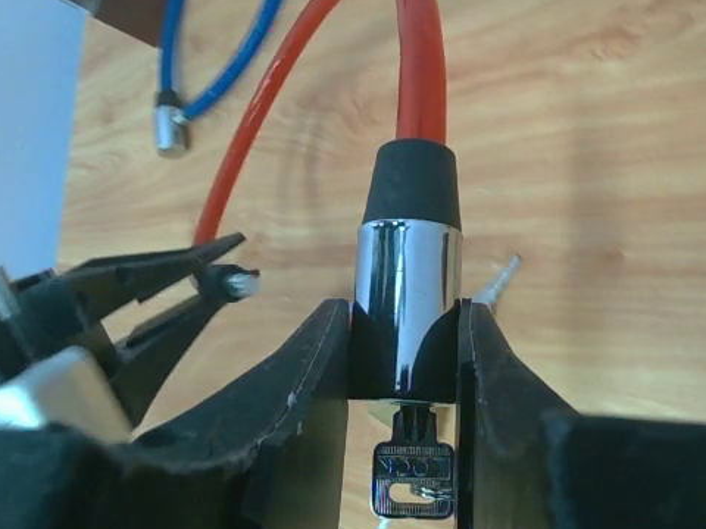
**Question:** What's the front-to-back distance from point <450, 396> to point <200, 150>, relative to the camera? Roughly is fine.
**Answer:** 422 mm

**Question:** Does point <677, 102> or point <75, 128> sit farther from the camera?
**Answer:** point <75, 128>

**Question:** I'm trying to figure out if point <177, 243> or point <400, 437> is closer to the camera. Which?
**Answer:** point <400, 437>

